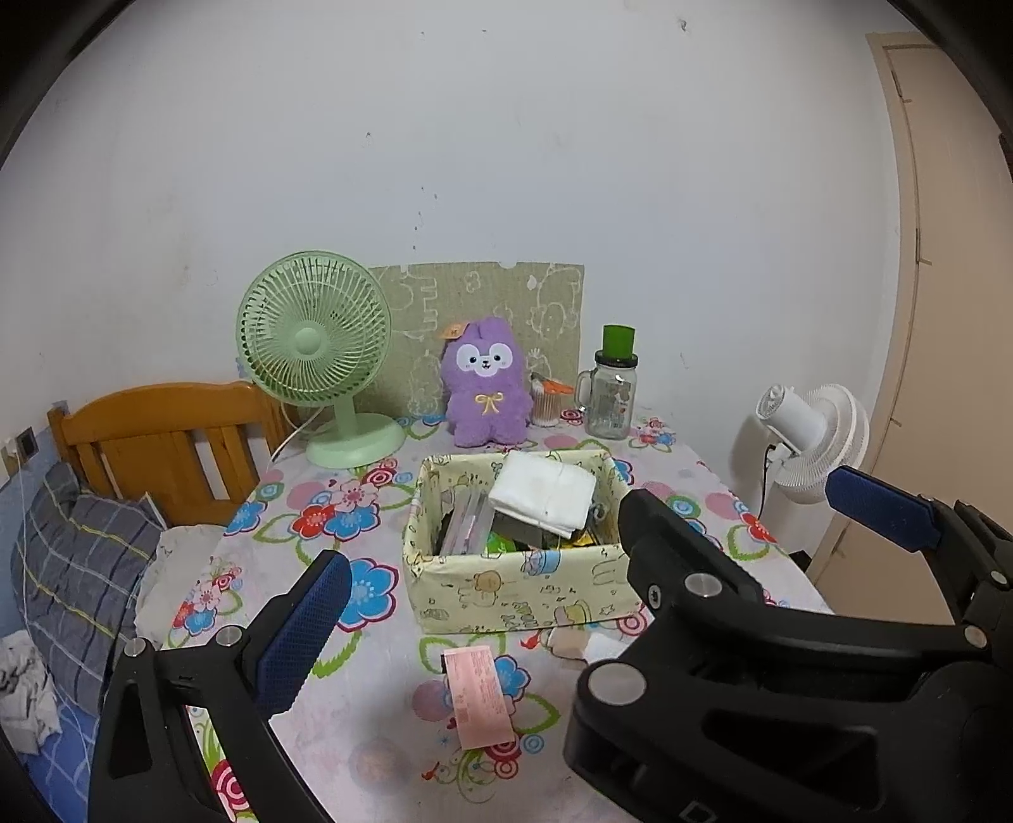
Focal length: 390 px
Accounting for perspective, the smaller of the white cloth @ (543, 492) and the purple plush toy is the white cloth.
The pale yellow fabric box @ (561, 587) lies, in relation to the green fan, on the right side of it in the image.
the green fan is the destination; in depth from the camera, the pale yellow fabric box @ (561, 587) goes farther
Pushing the purple plush toy to the pale yellow fabric box @ (561, 587) moves it, in depth from the camera, closer
Relative to the white cloth @ (543, 492), the purple plush toy @ (483, 364) is, in the camera's directions, 73 mm left, 170 mm up and 262 mm forward.
The vertical direction in the picture that takes the purple plush toy to the pale yellow fabric box @ (561, 587) is down.
The vertical direction in the picture that takes the white cloth @ (543, 492) to the green fan is up.
